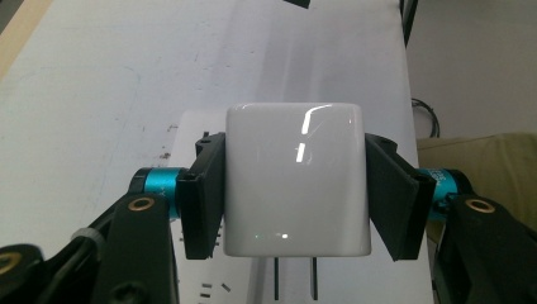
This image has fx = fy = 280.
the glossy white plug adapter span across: 5 cm
